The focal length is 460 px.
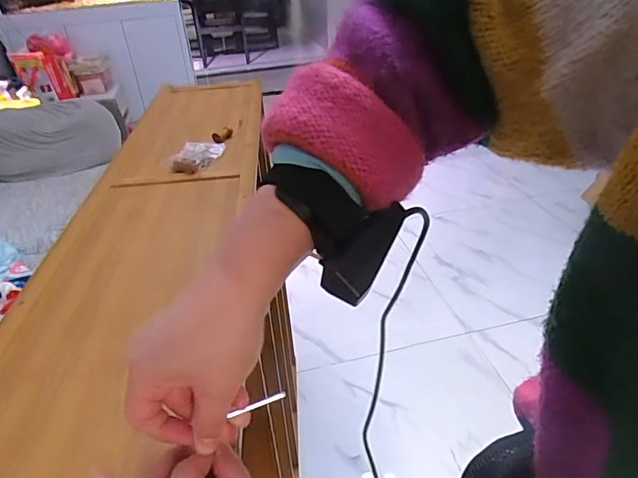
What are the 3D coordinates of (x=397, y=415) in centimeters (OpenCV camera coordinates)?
(24.3, 54.3, 140.6)

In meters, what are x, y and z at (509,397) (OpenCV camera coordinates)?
(0.594, 0.495, 1.432)

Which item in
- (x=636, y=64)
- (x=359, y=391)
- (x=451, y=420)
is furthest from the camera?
(x=359, y=391)

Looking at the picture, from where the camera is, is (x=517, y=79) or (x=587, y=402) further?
(x=587, y=402)

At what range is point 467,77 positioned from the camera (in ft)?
0.851

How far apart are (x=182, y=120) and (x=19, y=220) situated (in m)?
1.120

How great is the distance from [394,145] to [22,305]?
382 millimetres

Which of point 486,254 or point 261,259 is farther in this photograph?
point 486,254

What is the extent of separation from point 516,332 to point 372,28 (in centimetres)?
163.9

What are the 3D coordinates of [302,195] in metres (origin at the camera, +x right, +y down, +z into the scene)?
(-0.009, -0.025, 0.266)

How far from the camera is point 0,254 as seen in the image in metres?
1.438

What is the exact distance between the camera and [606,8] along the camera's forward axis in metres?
0.205

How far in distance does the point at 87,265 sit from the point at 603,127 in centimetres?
47.4

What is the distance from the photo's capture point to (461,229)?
6.766 ft

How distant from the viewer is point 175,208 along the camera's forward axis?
588 millimetres

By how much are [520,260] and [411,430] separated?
0.979 m

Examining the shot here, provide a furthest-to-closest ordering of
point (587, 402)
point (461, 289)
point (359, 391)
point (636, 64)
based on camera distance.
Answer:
point (461, 289) > point (359, 391) > point (587, 402) > point (636, 64)

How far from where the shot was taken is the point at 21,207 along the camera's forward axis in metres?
1.651

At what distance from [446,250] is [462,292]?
0.231m

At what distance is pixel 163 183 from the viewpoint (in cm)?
64.1

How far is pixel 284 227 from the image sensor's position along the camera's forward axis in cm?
26.0

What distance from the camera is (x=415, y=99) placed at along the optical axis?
0.261 metres

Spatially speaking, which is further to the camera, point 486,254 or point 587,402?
point 486,254
